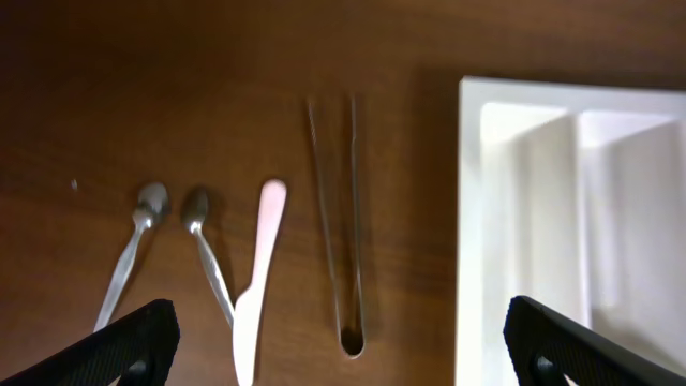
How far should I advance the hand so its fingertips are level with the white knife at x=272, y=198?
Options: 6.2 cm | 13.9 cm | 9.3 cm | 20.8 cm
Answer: 20.8 cm
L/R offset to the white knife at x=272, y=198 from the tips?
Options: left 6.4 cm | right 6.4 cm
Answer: left 6.4 cm
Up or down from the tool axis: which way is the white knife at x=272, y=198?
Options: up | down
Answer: down
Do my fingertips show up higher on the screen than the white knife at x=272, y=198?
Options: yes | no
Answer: no
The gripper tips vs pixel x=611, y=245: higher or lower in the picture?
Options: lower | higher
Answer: lower
